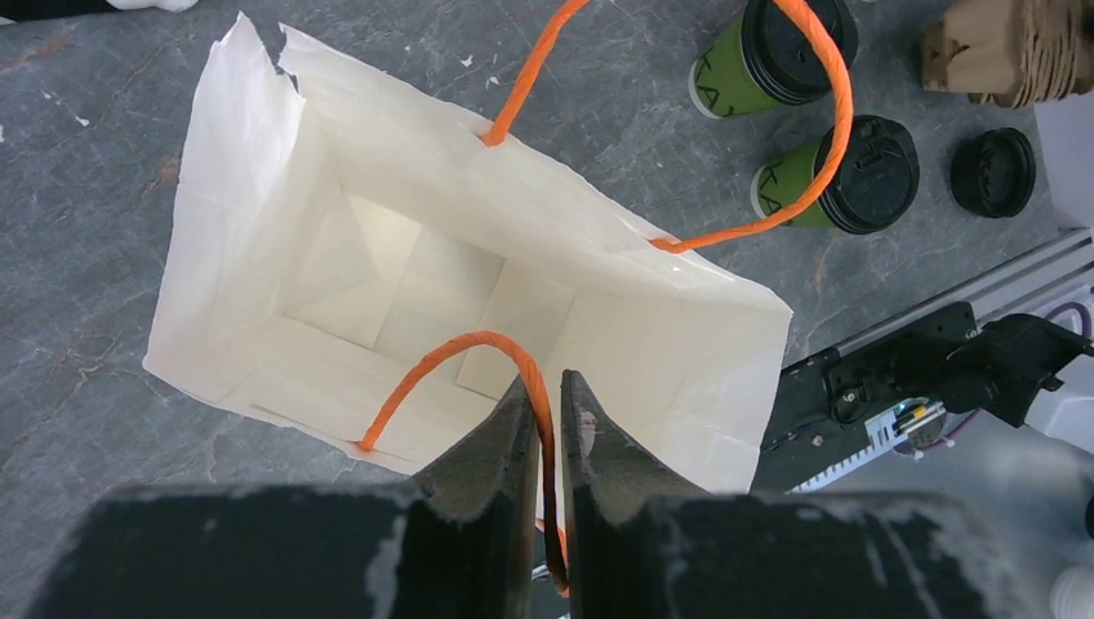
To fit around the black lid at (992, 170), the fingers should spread 3.6 inches.
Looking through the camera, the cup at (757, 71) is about 15.7 inches away.
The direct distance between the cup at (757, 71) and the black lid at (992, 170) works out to 14.5 inches.
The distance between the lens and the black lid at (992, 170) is 23.0 inches.
